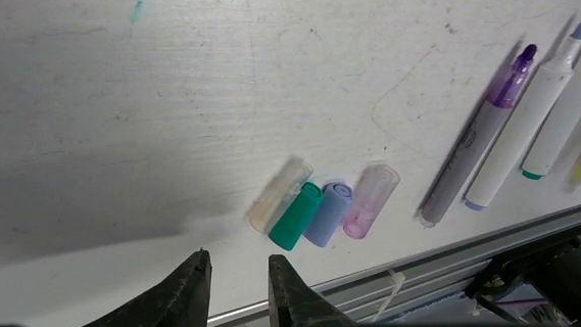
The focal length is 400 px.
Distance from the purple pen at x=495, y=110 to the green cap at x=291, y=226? 102 millimeters
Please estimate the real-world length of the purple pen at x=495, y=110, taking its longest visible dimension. 104 millimeters
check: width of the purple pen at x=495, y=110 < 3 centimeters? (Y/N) Y
